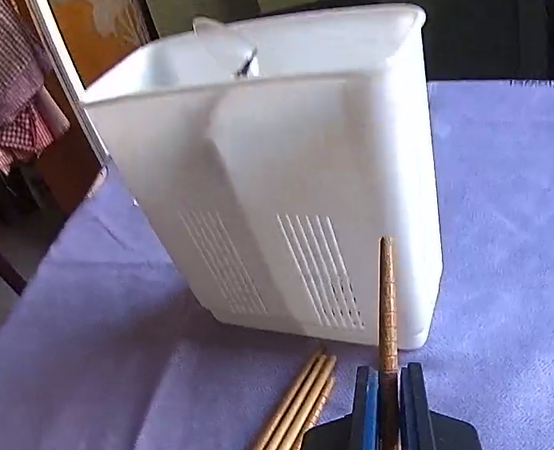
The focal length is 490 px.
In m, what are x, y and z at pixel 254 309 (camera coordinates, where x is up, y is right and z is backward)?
(-0.046, -0.013, -0.267)

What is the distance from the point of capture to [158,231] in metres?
0.249

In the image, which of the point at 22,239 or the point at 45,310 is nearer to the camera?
the point at 45,310

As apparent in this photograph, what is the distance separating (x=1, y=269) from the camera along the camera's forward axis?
134.6 cm

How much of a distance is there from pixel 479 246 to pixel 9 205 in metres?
2.502

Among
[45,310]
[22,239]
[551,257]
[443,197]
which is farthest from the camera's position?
[22,239]

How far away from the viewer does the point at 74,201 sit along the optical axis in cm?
147.9

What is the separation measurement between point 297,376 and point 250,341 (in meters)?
0.041

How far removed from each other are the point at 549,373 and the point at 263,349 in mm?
155

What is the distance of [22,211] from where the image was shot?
2246 mm

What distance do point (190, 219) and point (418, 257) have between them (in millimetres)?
105

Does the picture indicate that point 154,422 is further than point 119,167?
Yes

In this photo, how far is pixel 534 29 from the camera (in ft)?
4.535

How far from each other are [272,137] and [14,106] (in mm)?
1232

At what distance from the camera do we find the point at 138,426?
0.259 meters

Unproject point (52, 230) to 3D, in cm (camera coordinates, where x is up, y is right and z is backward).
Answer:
(-0.5, -97.9, -198.3)

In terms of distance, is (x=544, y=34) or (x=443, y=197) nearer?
(x=443, y=197)

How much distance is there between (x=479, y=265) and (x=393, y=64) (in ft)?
0.553

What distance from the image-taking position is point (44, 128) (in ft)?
4.231

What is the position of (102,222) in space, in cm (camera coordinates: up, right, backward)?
(0.4, -16.1, -43.6)

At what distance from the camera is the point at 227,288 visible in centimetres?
26.2

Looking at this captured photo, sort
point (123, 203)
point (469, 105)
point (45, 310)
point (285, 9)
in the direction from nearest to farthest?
1. point (45, 310)
2. point (469, 105)
3. point (123, 203)
4. point (285, 9)

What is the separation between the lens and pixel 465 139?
1.203ft
